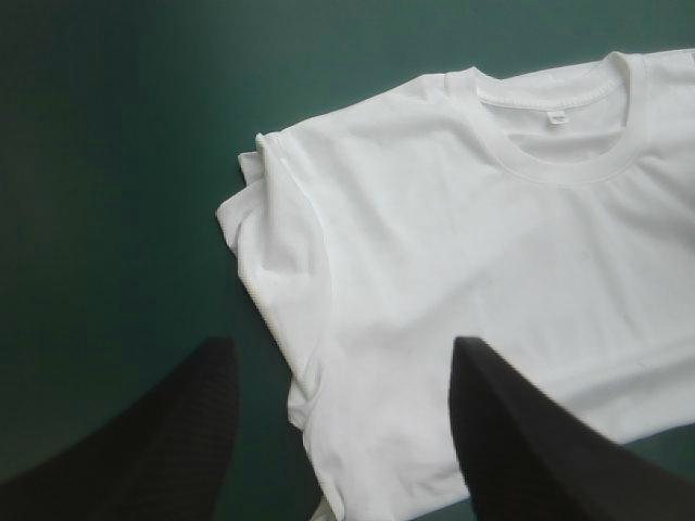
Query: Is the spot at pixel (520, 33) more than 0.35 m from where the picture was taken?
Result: Yes
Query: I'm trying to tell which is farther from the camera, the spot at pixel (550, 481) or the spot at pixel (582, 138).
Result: The spot at pixel (582, 138)
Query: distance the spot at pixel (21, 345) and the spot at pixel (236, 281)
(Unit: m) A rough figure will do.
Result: 0.16 m
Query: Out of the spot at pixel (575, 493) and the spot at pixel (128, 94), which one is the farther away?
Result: The spot at pixel (128, 94)
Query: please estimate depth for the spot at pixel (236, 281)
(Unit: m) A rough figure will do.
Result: 0.42 m
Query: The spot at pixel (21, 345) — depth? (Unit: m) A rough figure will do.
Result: 0.39 m
